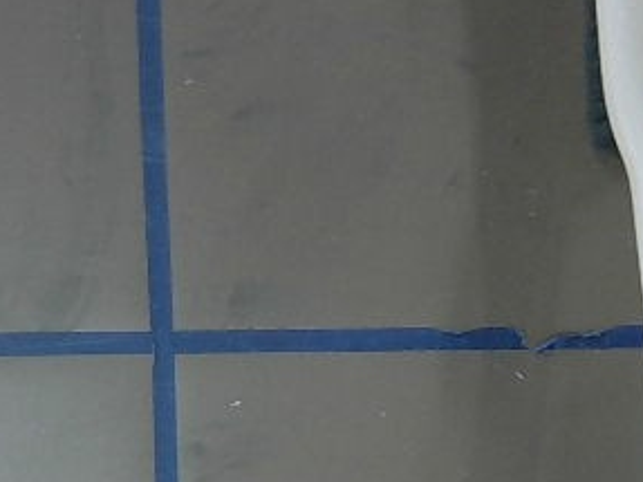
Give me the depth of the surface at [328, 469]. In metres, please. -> Somewhere near 0.445 metres.
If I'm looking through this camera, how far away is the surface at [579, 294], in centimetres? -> Looks like 43.8 centimetres.
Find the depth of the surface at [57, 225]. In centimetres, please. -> 44.5 centimetres.
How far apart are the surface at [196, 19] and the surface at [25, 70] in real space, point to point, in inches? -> Best guess: 2.9 inches.
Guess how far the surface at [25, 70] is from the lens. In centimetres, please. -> Maybe 44.3 centimetres.
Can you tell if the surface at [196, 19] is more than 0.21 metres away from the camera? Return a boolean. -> True
